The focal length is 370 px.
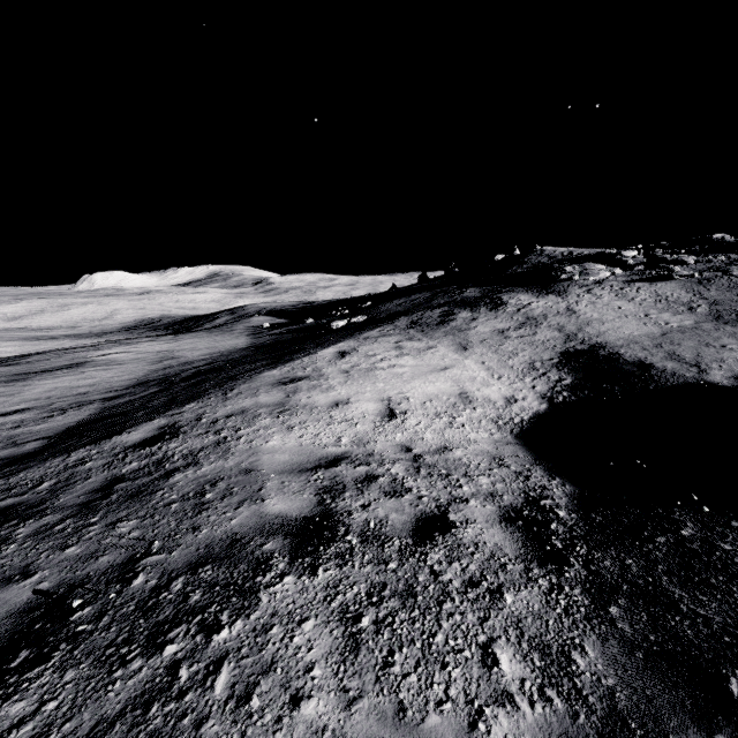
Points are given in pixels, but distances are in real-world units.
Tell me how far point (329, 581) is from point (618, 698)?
1833 millimetres

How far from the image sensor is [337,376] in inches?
366

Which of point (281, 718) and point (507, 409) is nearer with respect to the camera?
point (281, 718)

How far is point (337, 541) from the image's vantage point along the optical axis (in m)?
3.29

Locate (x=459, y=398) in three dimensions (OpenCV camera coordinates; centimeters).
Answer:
(206, 67, 839)

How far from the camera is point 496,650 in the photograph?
2.26 meters

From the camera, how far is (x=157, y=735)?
178 cm

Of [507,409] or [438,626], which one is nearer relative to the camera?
[438,626]

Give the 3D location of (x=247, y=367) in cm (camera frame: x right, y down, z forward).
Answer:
(-371, -5, 1125)

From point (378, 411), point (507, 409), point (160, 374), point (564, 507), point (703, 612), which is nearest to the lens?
point (703, 612)

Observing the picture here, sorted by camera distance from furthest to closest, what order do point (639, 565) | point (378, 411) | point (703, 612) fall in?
point (378, 411)
point (639, 565)
point (703, 612)

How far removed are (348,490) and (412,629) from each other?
2.02 meters

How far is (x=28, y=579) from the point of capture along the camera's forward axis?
9.91ft

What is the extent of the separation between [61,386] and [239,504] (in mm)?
11436

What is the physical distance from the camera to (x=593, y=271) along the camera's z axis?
70.5ft

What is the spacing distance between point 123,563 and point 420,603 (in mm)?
2479

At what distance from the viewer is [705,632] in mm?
2365

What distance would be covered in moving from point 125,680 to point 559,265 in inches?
1107

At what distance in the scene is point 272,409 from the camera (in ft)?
23.2

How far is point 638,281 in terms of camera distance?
765 inches

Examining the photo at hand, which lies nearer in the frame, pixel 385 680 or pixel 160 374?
pixel 385 680

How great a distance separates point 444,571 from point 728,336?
14.0 metres

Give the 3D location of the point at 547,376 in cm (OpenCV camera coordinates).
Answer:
(485, 20, 1005)
